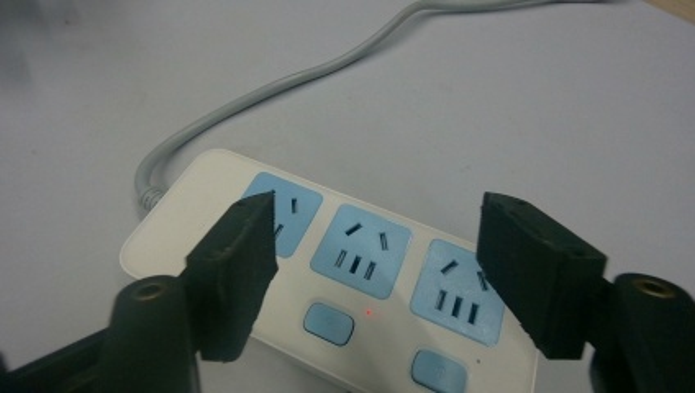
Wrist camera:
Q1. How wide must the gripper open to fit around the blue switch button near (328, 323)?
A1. around 0.011 m

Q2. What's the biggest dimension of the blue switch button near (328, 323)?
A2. around 0.017 m

